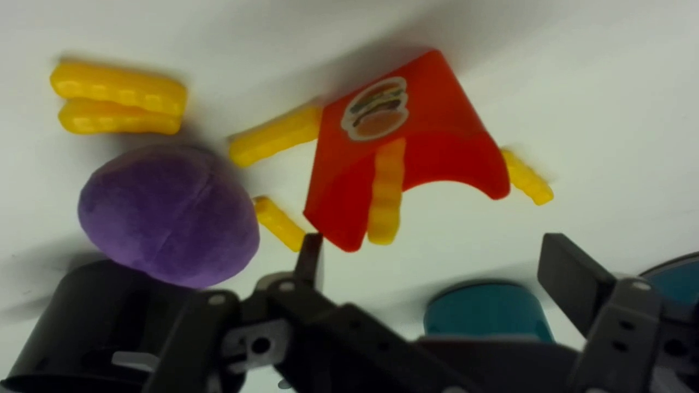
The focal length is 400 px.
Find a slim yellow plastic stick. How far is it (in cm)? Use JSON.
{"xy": [386, 187], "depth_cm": 16.7}
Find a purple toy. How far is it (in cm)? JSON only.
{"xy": [166, 210], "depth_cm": 18.8}
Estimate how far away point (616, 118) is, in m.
0.219
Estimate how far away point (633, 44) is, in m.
0.185
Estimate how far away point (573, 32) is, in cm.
17.9
